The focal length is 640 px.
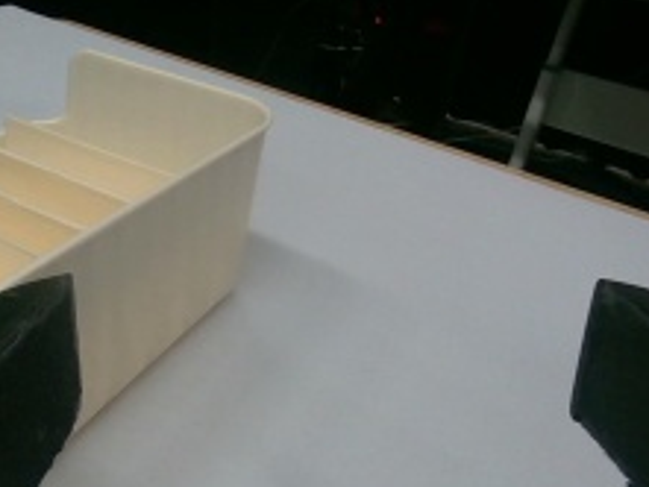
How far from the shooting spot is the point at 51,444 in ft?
0.261

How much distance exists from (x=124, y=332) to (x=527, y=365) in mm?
191

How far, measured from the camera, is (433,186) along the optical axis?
45.1cm

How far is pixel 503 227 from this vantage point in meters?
0.419

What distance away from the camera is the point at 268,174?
0.431 meters

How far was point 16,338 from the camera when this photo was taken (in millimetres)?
71

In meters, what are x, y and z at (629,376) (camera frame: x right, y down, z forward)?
(0.040, 0.018, 0.088)

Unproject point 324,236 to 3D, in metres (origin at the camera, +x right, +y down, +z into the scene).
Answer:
(-0.001, -0.004, 0.378)

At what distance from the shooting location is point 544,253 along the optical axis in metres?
0.399

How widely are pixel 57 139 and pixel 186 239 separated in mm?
107

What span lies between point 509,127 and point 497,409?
1.803 meters

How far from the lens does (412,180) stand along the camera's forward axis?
0.455 meters

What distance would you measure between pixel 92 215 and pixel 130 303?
0.199 feet

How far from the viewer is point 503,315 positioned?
0.341 m

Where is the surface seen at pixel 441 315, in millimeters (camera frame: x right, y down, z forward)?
(59, 37, 332)

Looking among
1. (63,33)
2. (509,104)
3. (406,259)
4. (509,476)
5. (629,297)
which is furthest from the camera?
(509,104)

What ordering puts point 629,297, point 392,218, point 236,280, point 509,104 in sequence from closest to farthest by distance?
point 629,297, point 236,280, point 392,218, point 509,104

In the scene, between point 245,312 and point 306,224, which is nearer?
point 245,312

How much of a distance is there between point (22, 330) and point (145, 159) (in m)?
0.253

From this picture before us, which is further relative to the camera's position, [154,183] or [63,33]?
[63,33]

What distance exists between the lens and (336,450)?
0.247m

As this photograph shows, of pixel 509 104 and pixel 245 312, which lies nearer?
pixel 245 312

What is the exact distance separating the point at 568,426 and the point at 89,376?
0.200 m
